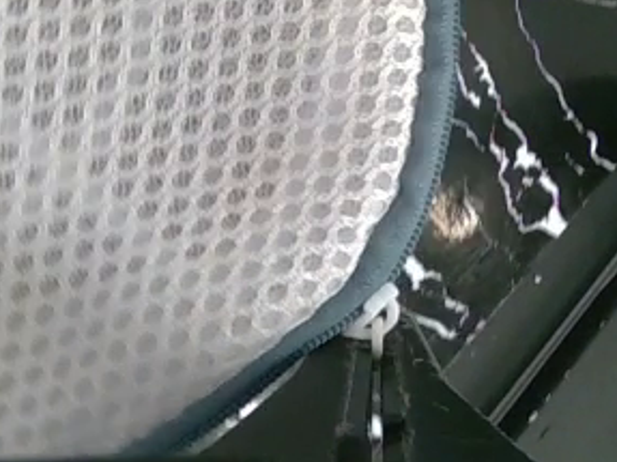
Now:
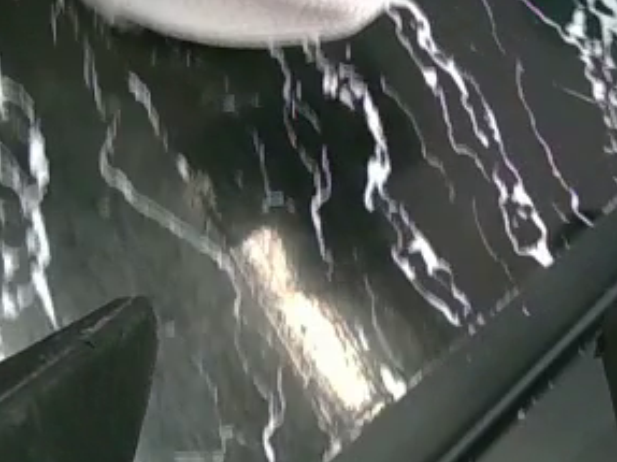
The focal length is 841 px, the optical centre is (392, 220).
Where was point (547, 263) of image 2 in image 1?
[558, 231]
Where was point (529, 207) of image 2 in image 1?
[537, 169]
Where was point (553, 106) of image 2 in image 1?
[565, 28]
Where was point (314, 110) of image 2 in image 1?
hidden
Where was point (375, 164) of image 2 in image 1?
hidden
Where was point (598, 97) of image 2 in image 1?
out of view
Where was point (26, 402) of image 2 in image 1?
on the gripper
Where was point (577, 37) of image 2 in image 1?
out of view
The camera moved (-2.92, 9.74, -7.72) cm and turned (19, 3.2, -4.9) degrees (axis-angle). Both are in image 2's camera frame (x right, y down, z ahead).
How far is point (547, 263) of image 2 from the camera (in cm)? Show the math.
In image 1: (558, 231)
Lens distortion: small
With the camera's turn undone = (558, 231) rotated by (-19, -3.2, 4.9) degrees = (504, 534)
Disparity in y = 534 - 263 = 271 px
Pixels from centre = 534 - 220 = 314 px
Depth = (focal length * move down - pixels from centre * move ahead) / disparity = (841 * 9.74 - 314 * (-7.72)) / 271 = (8191.34 - (-2424.08)) / 271 = 10615.42 / 271 = 39.2 cm
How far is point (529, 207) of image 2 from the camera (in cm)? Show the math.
In image 1: (537, 169)
Lens distortion: small
With the camera's turn undone = (537, 169) rotated by (-19, -3.2, 4.9) degrees = (485, 464)
Disparity in y = 464 - 207 = 257 px
Pixels from centre = 464 - 220 = 244 px
Depth = (focal length * move down - pixels from centre * move ahead) / disparity = (841 * 9.74 - 244 * (-7.72)) / 257 = (8191.34 - (-1883.68)) / 257 = 10075.02 / 257 = 39.2 cm
